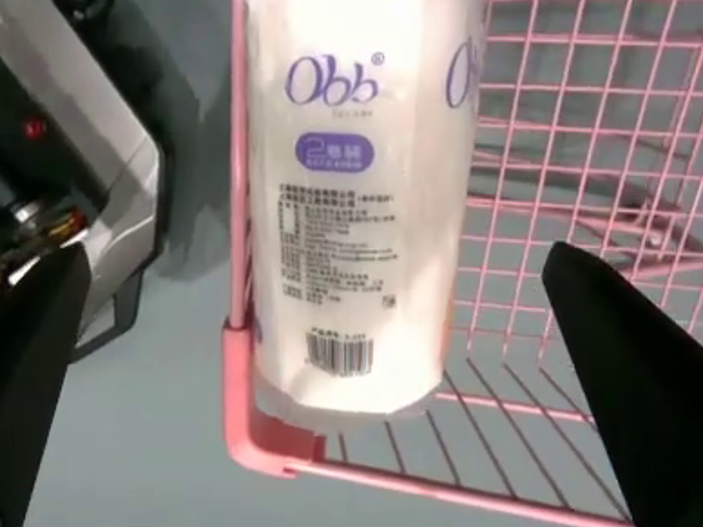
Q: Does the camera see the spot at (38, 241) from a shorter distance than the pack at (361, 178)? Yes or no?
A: no
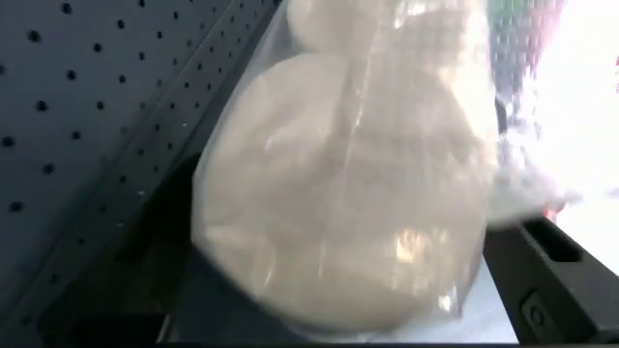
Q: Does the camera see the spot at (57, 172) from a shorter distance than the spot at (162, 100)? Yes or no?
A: yes
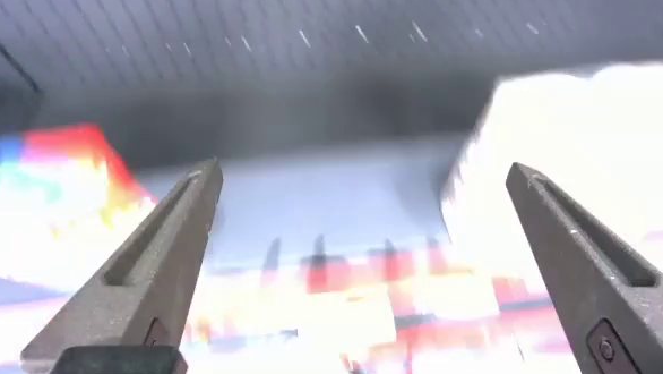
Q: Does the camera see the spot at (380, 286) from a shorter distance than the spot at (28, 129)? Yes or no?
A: yes
